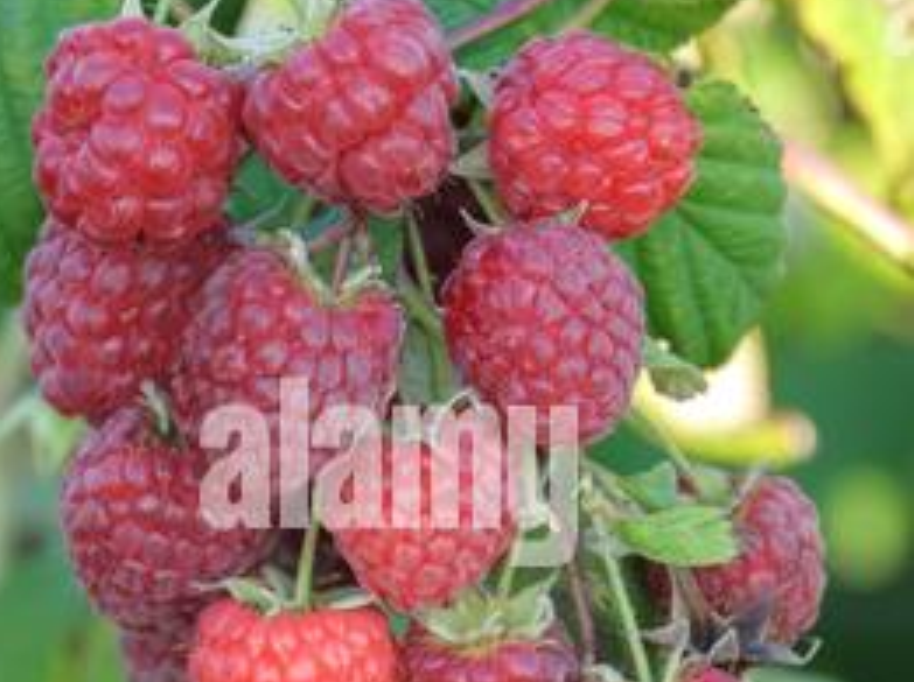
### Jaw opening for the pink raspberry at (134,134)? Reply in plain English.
The pink raspberry at (134,134) is roughly 0.8 inches across.

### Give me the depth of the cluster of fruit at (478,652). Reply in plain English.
The picture puts the cluster of fruit at (478,652) at a depth of 17.2 inches.

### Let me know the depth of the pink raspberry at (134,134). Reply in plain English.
By my estimate, the pink raspberry at (134,134) is 16.6 inches from the camera.

